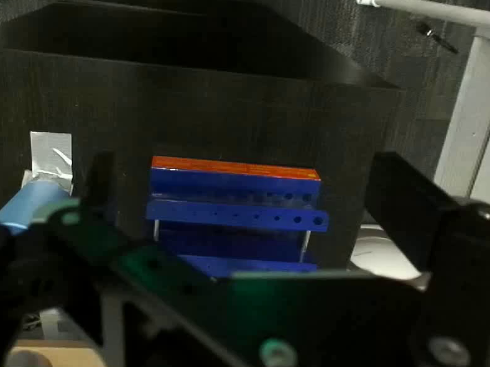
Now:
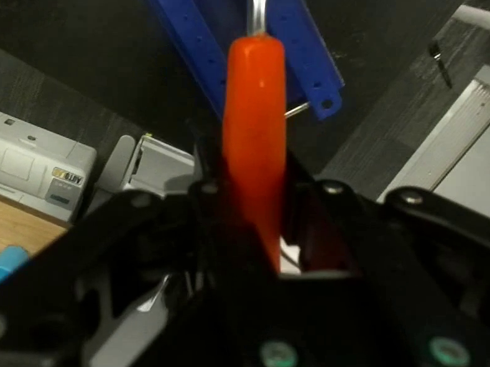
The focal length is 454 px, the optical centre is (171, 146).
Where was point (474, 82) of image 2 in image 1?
[477, 39]
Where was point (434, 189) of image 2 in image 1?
[486, 145]
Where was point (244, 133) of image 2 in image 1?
out of view
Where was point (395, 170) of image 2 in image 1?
[439, 144]
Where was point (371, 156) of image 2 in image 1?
[410, 142]
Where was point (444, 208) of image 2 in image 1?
on the gripper
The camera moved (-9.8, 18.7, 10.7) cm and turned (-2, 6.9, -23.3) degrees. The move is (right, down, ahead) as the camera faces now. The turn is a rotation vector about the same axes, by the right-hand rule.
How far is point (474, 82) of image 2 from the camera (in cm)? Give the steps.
Match in image 1: (477, 39)
Lens distortion: small
With the camera's turn undone = (477, 39) rotated by (2, -6.9, 23.3) degrees = (424, 142)
Parallax in y = 142 - 82 = 60 px
Pixels from centre = 142 - 146 = -4 px
Depth = (focal length * move down - pixels from centre * move ahead) / parallax = (454 * 18.7 - (-4) * 10.7) / 60 = (8489.8 - (-42.8)) / 60 = 8532.6 / 60 = 142.2 cm
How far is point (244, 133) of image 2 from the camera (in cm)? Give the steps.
Match in image 1: out of view, so can't triangulate
Estimated depth: about 15.2 cm
